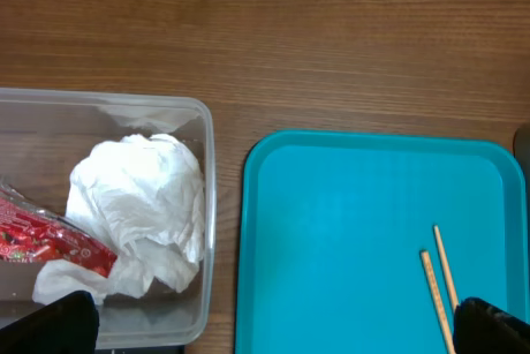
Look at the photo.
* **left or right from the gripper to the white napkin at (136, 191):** left
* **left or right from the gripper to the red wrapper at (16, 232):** left
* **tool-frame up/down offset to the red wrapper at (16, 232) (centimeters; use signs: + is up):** -11
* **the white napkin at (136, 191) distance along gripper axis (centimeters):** 24
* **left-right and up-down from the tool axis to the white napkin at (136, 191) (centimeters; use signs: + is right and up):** -13, -9
